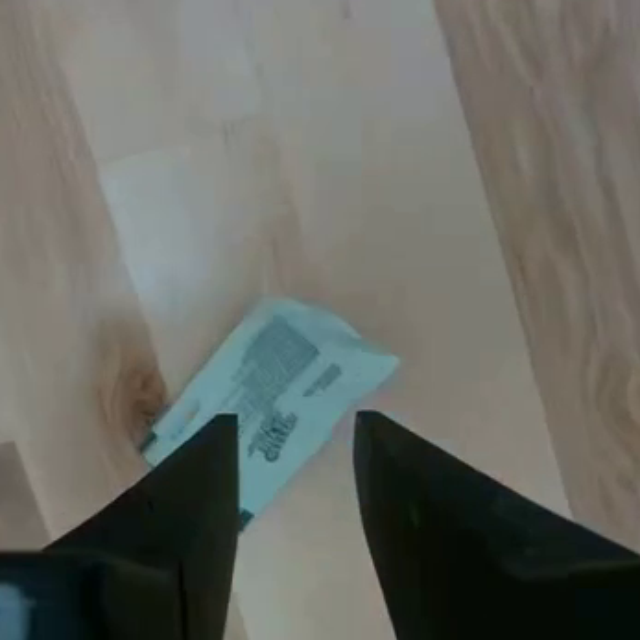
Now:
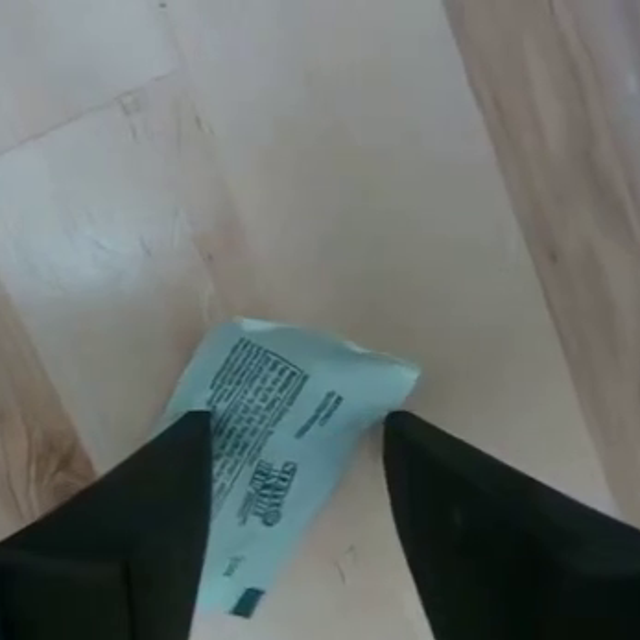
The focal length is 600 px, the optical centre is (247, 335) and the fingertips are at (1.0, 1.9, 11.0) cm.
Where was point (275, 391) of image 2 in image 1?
[293, 358]
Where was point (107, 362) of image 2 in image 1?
[185, 315]
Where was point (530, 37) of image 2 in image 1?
[514, 109]
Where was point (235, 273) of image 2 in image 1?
[289, 257]
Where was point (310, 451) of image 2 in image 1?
[310, 408]
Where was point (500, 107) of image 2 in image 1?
[489, 156]
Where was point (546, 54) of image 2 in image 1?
[525, 121]
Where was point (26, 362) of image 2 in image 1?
[130, 308]
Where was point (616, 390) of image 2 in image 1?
[564, 373]
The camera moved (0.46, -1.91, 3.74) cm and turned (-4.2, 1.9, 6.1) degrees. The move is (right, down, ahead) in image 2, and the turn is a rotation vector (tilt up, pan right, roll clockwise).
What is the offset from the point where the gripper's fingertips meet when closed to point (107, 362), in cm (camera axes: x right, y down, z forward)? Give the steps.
Match in image 1: (185, 315)
Lens distortion: small
Without the rotation = (185, 315) rotated by (4.2, -1.9, -6.1) degrees = (160, 279)
Shift in y = 279 − 362 = -83 px
Pixels from centre = 279 − 335 = -56 px
Depth = (focal length × move down − pixels from centre × move ahead) ÷ shift = (600 × (-1.91) − (-56) × 3.74) ÷ (-83) = (-1146 − (-209.44)) ÷ (-83) = -936.56 ÷ (-83) = 11.3 cm
Right of the camera = (x − centre x) × depth ÷ focal length = (107 − 247) × 11.3 ÷ 600 = -2.6 cm
Down from the camera = (y − centre y) × depth ÷ focal length = (362 − 335) × 11.3 ÷ 600 = 0.5 cm
Offset = (right, down, depth) − fingertips = (-2.6, 0.5, 11.3) − (1.0, 1.9, 11.0) = (-3.6, -1.4, 0.3) cm
Would closing now pinch that exact spot? maybe
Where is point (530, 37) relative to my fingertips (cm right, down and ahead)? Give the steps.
Match in image 1: (514, 109)
Lens distortion: small
Without the rotation = (514, 109) rotated by (4.2, -1.9, -6.1) degrees = (471, 34)
Shift in x = 471 − 530 = -59 px
Pixels from centre = 471 − 247 = 224 px
Depth = (focal length × move right − pixels from centre × move ahead) ÷ shift = (600 × 0.46 − 224 × 3.74) ÷ (-59) = (276 − 837.76) ÷ (-59) = -561.76 ÷ (-59) = 9.5 cm
Right of the camera = (x − centre x) × depth ÷ focal length = (530 − 247) × 9.5 ÷ 600 = 4.5 cm
Down from the camera = (y − centre y) × depth ÷ focal length = (37 − 335) × 9.5 ÷ 600 = -4.7 cm
Offset = (right, down, depth) − fingertips = (4.5, -4.7, 9.5) − (1.0, 1.9, 11.0) = (3.5, -6.6, -1.5) cm
Would closing now pinch that exact spot? no
